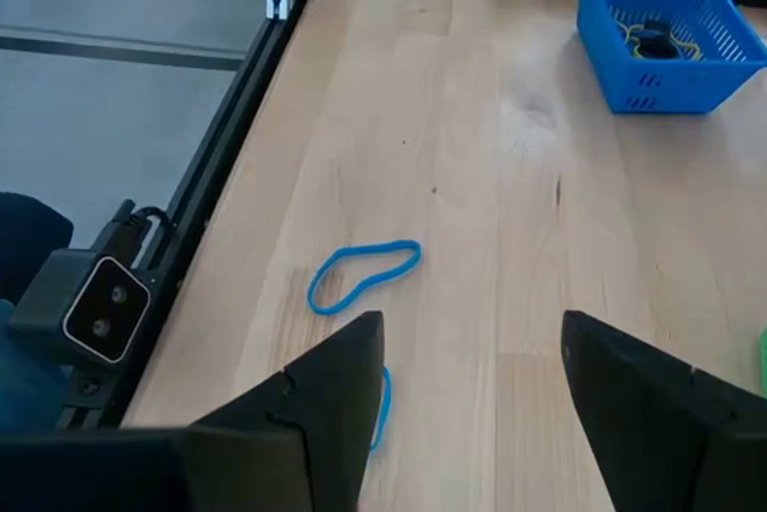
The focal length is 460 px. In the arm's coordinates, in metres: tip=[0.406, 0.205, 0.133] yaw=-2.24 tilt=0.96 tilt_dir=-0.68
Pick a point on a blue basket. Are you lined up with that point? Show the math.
Blue basket: at (679, 86)
Spot straight below the gripper: (449, 455)
Gap right in the image ~ 0.177 m
Gap up in the image ~ 0.258 m
Image right, in the arm's axes = (cos(yaw), sin(yaw)) = (cos(-2.24), sin(-2.24)) = (-0.620, -0.784)
Image up, in the arm's axes = (-sin(yaw), cos(yaw)) = (0.784, -0.620)
Move = gap right * image right + gap up * image up = 0.177 * (-0.620, -0.784) + 0.258 * (0.784, -0.620) = (0.093, -0.299) m
Goal = tip + move = (0.406, 0.205) + (0.093, -0.299) = (0.499, -0.094) m
Distance to move = sqrt(0.093**2 + (-0.299)**2) = 0.313 m
Lined up (within 0.02 m)? 0.313 >= 0.02, so no
